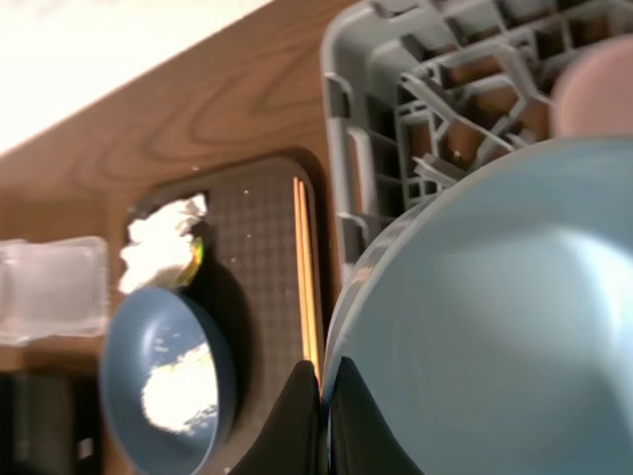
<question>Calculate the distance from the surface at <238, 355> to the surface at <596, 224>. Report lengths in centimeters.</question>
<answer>38.8 cm</answer>
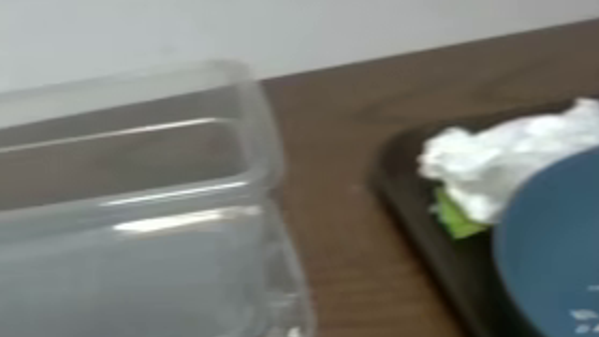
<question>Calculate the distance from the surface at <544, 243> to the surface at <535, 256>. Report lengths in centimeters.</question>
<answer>1.0 cm</answer>
